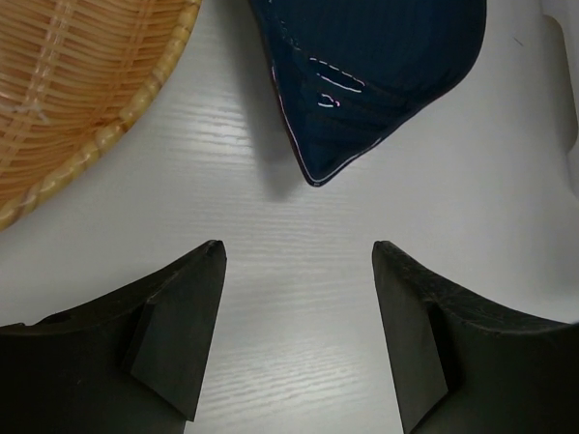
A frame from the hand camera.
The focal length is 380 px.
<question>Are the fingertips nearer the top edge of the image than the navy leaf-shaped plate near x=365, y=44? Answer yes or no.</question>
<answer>no</answer>
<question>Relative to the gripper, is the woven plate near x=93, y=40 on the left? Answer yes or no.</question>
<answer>yes</answer>
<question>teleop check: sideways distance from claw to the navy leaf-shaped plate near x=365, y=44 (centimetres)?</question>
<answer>3.7 centimetres to the right</answer>
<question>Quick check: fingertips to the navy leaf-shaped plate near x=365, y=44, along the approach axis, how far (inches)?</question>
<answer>4.9 inches</answer>
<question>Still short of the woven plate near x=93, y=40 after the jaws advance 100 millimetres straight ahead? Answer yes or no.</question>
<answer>no</answer>
